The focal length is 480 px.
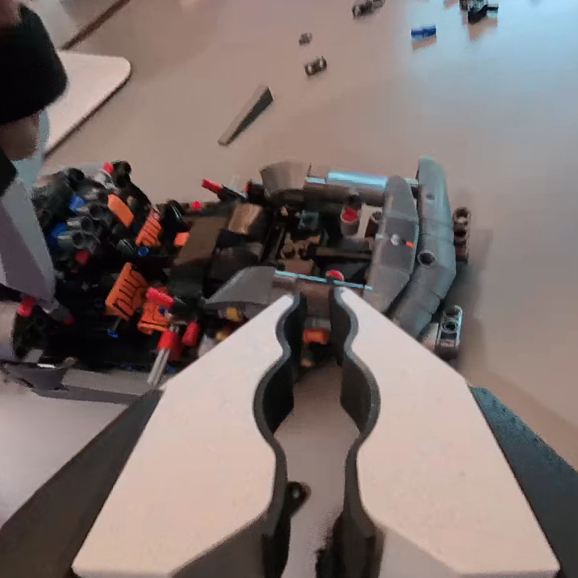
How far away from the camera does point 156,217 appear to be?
0.778ft

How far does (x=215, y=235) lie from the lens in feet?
0.680

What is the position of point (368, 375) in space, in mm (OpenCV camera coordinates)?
(17, 18, 96)

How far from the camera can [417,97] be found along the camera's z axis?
0.295m

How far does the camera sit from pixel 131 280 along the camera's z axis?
0.721 ft

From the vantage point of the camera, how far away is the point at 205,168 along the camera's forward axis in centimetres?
31.8

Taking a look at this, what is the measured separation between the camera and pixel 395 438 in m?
0.080

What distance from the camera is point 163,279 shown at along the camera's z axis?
0.231 meters

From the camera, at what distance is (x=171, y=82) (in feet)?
1.322

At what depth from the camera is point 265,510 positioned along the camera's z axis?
2.68 inches
